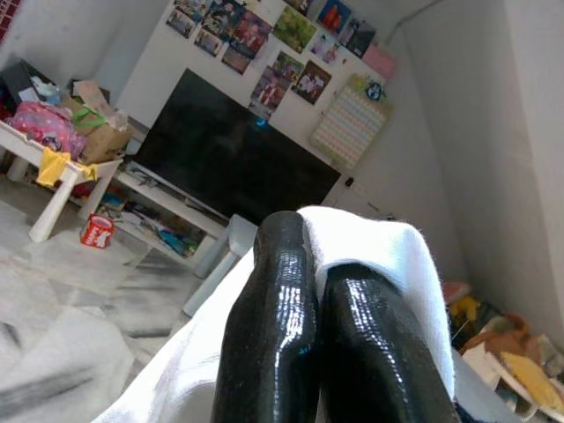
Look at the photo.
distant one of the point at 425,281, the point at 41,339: the point at 41,339
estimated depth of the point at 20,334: 44.1 inches
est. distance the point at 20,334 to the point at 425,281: 55.3 inches
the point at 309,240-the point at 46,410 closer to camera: the point at 309,240
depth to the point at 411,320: 2.4 inches
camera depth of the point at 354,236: 3.0 inches
